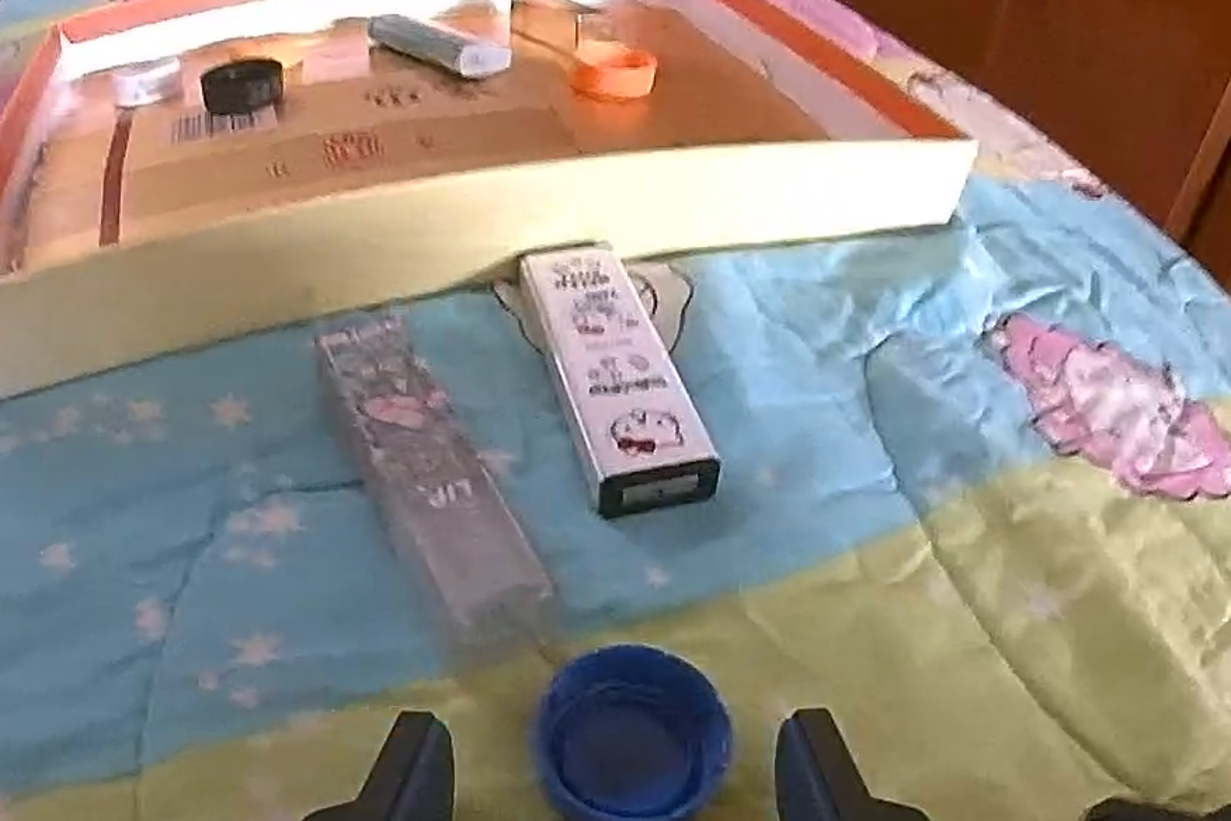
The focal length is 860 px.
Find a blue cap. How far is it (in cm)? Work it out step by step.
Pixel: (633, 754)
Endpoints: (532, 745), (733, 745)
Span in the image = 733 - 532 = 201 px
True span ~ 3.1 cm
Depth = focal length * true span / span in the image = 860 * 3.1 / 201 = 13.3 cm
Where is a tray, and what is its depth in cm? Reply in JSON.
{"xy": [462, 232], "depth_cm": 19.9}
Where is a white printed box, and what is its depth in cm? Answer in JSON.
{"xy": [619, 382], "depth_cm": 18.1}
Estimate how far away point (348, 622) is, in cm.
14.9
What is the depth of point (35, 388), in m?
0.174
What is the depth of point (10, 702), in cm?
12.5
